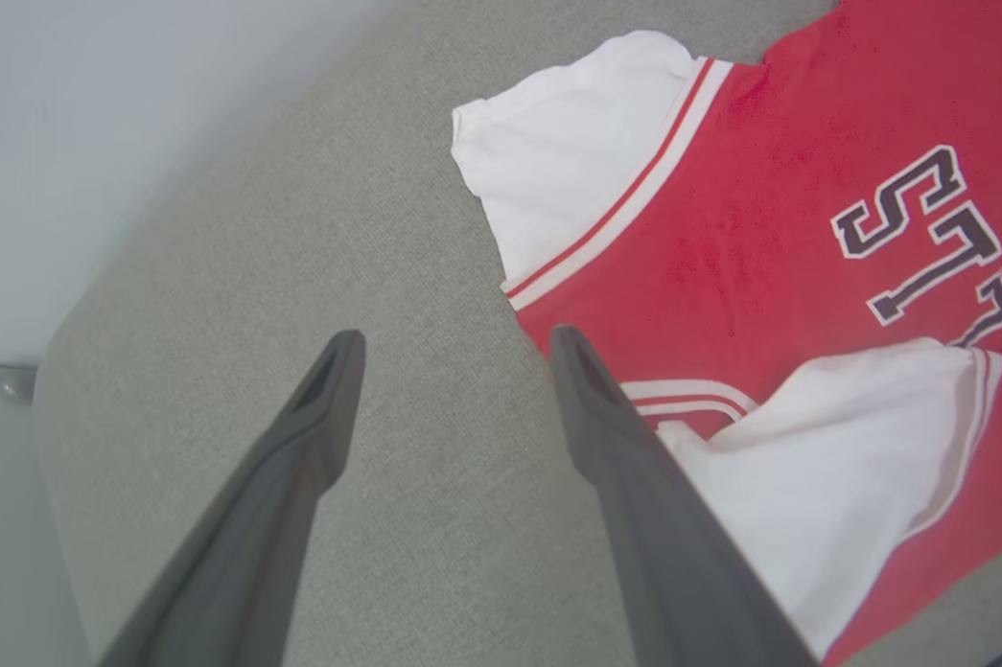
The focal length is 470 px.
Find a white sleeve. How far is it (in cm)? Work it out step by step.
Position in the image: (556, 141)
Edges: (479, 198), (676, 109)
Size in the image = √((676 - 479)² + (198 - 109)²) = 216 px
True size ≈ 11.8 cm
Depth = focal length · true size / size in the image = 470 · 11.8 / 216 = 25.7 cm
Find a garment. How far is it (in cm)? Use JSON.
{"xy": [821, 203], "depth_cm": 23.2}
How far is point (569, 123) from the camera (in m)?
0.275
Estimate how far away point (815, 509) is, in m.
0.189
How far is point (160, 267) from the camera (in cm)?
36.5
